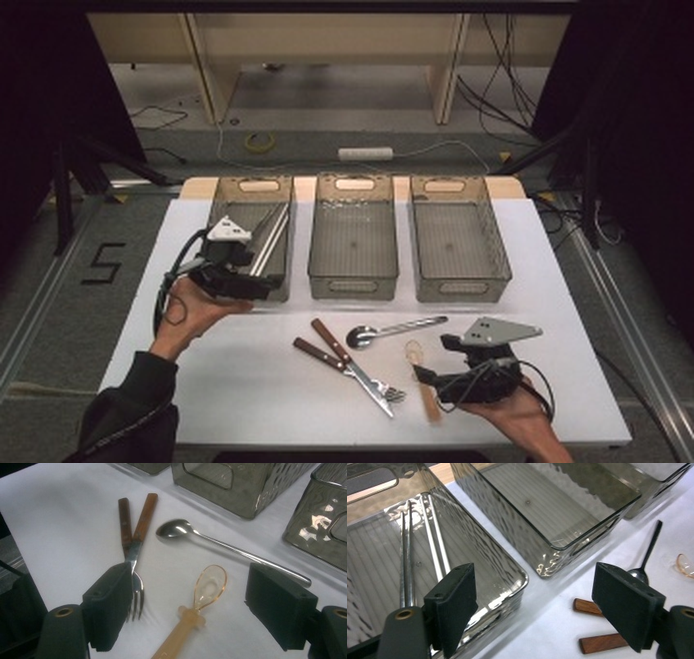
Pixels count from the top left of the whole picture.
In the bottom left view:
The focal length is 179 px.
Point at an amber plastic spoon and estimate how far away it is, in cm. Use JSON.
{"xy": [204, 589], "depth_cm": 18.3}
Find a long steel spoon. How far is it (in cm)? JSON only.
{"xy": [228, 546], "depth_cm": 20.4}
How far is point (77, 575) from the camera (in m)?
0.21
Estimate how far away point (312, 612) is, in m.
0.07
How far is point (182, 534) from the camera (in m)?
0.22
